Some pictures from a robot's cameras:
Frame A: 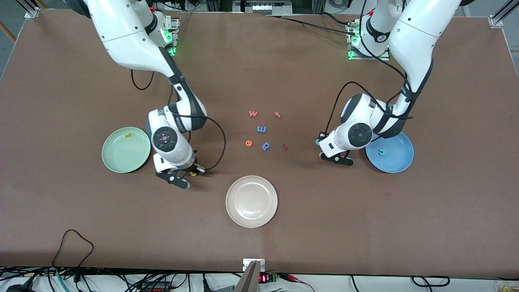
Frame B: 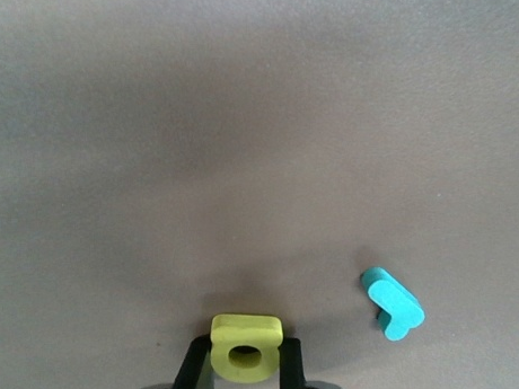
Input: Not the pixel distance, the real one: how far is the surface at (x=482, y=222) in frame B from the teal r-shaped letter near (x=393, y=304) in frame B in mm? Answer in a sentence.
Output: In the real scene, the surface at (x=482, y=222) in frame B and the teal r-shaped letter near (x=393, y=304) in frame B are separated by 40mm, point to point.
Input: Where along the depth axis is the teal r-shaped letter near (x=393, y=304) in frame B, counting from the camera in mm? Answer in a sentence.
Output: The distance between the lens and the teal r-shaped letter near (x=393, y=304) in frame B is 144mm.
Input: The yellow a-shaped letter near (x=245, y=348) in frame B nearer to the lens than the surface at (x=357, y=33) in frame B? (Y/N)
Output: N.
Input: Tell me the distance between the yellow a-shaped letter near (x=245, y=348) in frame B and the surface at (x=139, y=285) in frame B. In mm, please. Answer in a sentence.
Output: The estimated distance from the surface at (x=139, y=285) in frame B to the yellow a-shaped letter near (x=245, y=348) in frame B is 43mm.
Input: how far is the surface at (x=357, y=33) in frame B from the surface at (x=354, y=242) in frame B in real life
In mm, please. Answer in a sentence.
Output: The Euclidean distance from the surface at (x=354, y=242) in frame B to the surface at (x=357, y=33) in frame B measures 64mm.
